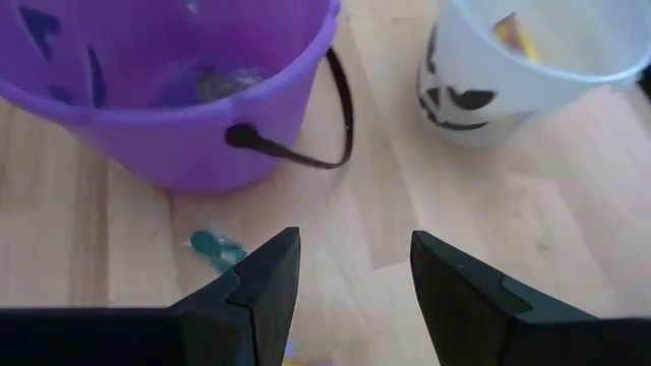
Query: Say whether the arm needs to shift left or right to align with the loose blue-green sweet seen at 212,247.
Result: left
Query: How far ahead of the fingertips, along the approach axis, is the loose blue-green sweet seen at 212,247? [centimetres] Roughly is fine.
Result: 11
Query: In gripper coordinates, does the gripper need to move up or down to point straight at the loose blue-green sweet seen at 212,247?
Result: down
